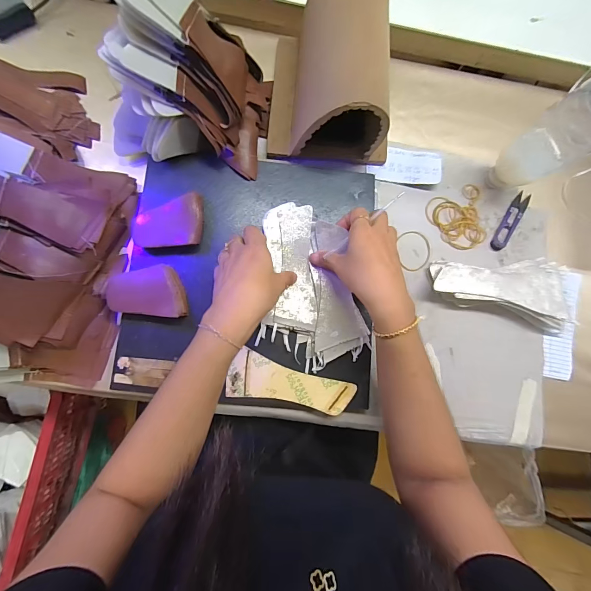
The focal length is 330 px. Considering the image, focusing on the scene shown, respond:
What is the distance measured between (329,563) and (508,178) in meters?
0.471

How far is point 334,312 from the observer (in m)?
0.411

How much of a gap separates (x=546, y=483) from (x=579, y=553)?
0.671ft

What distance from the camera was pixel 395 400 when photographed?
13.74 inches

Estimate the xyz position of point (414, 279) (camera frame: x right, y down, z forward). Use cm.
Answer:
(16.3, -2.3, 46.3)

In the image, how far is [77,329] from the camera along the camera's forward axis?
15.34 inches

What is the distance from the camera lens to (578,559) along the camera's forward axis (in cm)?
118.0

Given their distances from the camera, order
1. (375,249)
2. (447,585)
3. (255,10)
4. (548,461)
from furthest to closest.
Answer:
(548,461) → (255,10) → (375,249) → (447,585)

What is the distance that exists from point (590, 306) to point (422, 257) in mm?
255

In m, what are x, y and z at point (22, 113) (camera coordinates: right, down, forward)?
(-0.345, -0.231, 0.402)

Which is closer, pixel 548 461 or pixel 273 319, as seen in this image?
pixel 273 319

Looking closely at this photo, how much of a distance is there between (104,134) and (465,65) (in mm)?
535

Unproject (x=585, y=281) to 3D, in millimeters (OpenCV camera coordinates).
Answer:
(413, -22, 488)

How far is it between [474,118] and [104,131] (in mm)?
524

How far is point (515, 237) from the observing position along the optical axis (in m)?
0.479

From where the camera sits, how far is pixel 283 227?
410 millimetres

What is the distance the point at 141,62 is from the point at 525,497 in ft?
2.532

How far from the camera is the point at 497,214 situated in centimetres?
48.1

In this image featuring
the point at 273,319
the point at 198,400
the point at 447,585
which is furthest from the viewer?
the point at 273,319

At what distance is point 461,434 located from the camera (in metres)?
0.450

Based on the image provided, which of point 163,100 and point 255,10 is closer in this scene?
point 163,100

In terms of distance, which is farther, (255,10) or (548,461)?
(548,461)

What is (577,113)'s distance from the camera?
33.4 centimetres
